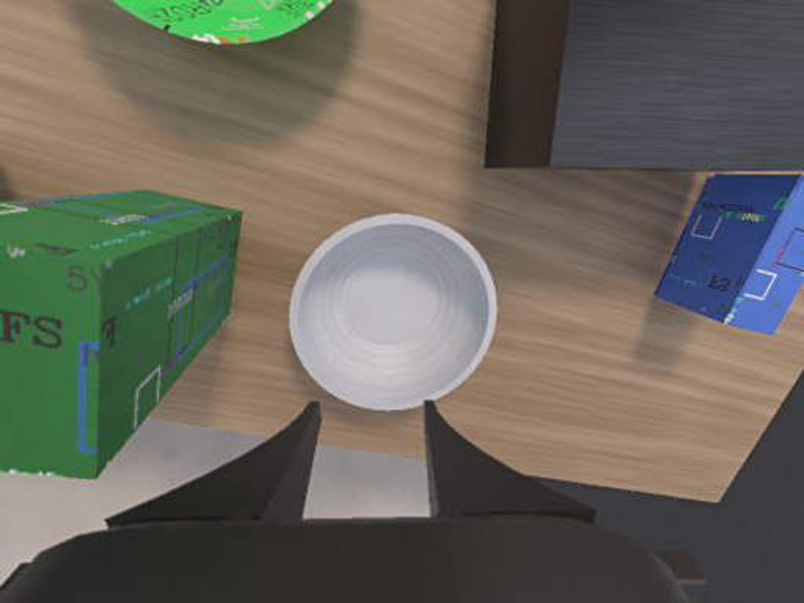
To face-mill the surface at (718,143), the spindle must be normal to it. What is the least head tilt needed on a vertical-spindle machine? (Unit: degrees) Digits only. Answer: 0
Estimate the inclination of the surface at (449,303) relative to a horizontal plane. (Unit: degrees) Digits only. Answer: 35
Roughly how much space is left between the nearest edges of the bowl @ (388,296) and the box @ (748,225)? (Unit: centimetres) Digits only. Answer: 9.5
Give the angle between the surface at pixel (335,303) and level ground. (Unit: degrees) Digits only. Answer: 30
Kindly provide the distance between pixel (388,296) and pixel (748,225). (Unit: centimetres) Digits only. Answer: 15.5
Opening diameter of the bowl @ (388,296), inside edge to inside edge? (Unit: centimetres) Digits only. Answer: 7.8
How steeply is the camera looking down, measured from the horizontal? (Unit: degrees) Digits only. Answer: 70
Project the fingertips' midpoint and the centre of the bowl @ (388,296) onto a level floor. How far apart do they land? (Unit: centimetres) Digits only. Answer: 1.8
